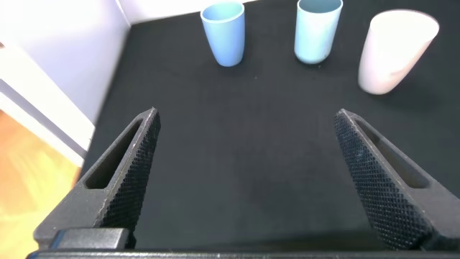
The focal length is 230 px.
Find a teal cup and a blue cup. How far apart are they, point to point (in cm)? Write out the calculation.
Teal cup: pixel (317, 30), depth ≈ 37.9 cm
Blue cup: pixel (223, 32), depth ≈ 40.2 cm
Offset in the image plane ≈ 15.4 cm
Depth offset = 40.2 − 37.9 = 2.3 cm
Straight-line distance = √(offset in the image plane² + depth offset²) = √(15.4² + 2.3²) = 15.6 cm
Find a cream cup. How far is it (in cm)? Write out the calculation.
Pixel: (395, 50)
Edge pixels: (368, 31), (414, 65)
Apparent span = √((414 − 368)² + (65 − 31)²) = 57 px
Actual span ≈ 7.7 cm
Depth = focal length × actual span ÷ apparent span = 230 × 7.7 ÷ 57 = 31.1 cm
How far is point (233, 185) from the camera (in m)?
0.312
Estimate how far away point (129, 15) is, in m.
0.654
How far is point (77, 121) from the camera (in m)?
0.411
